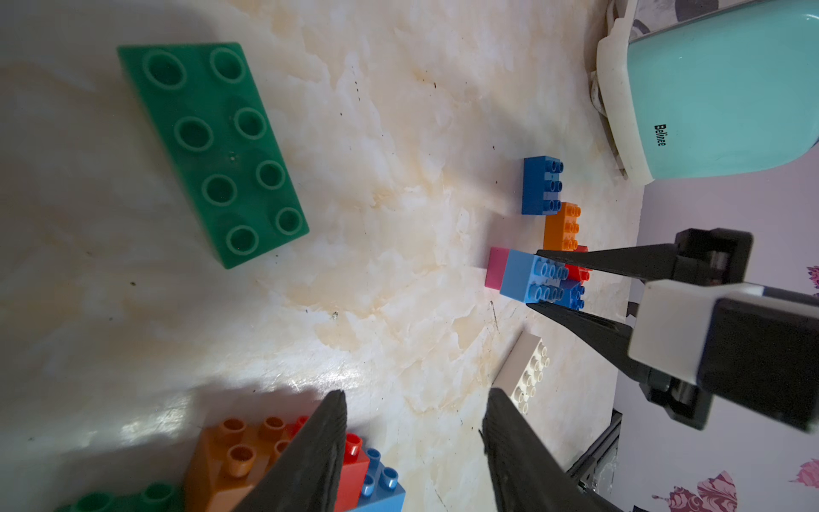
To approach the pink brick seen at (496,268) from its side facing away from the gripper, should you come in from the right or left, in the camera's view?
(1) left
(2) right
2
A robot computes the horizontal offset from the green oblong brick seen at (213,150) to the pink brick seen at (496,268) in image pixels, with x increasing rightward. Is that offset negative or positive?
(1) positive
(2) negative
1
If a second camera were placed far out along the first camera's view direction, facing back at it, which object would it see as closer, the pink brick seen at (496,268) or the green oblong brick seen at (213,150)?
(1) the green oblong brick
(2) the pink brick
2
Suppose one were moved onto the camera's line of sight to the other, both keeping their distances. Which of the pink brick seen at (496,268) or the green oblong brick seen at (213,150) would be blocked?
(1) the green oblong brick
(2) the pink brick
2
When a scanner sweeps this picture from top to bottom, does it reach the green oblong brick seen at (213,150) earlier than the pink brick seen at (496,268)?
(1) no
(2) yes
2
